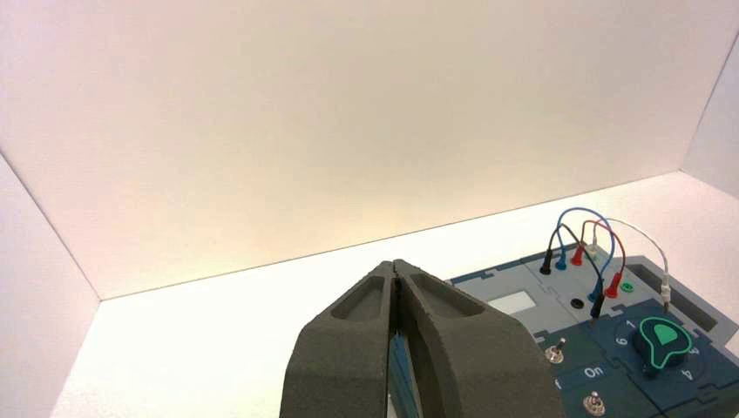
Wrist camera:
What's the distance to point (485,156) from the camera position?
~627 millimeters
What's the distance to point (468,111) from the camera position?
~573 millimeters
What's the distance to point (78,205) from the camera position?
~501 millimeters
What's the distance to point (48,383) from the camera position?
~458 millimeters
What's the distance to point (620,269) from the camera position?
~459 millimeters
